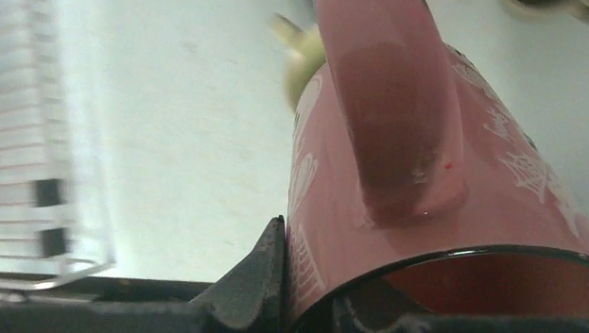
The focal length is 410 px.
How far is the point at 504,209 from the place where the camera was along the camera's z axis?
7.5cm

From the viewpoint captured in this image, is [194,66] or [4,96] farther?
[4,96]

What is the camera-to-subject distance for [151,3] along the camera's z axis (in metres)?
0.475

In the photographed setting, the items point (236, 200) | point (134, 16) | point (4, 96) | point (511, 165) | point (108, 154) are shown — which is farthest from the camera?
point (4, 96)

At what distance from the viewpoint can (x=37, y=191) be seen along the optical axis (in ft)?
1.476

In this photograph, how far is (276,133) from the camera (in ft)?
1.393

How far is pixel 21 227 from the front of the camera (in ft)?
1.963

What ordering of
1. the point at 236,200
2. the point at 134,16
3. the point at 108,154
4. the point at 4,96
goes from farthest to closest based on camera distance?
the point at 4,96
the point at 108,154
the point at 134,16
the point at 236,200

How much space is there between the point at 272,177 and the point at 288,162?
25 mm

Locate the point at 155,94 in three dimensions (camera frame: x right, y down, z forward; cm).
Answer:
(-16.1, -8.3, 48.3)

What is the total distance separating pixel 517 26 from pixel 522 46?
17mm

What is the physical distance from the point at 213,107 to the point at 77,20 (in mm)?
227

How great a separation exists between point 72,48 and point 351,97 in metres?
0.566

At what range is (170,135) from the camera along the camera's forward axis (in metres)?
0.478

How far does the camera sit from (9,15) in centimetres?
57.2

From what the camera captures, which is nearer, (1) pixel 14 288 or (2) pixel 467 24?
(2) pixel 467 24

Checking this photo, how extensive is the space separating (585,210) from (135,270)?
490mm

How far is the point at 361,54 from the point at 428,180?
25 mm

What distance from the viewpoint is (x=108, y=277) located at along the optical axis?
1.782ft

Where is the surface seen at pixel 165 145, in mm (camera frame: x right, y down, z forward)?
(-150, -24, 482)

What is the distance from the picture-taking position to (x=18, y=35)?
0.568 meters

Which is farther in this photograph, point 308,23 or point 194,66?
point 194,66

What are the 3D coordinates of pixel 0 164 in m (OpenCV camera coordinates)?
(-0.428, -0.002, 0.605)
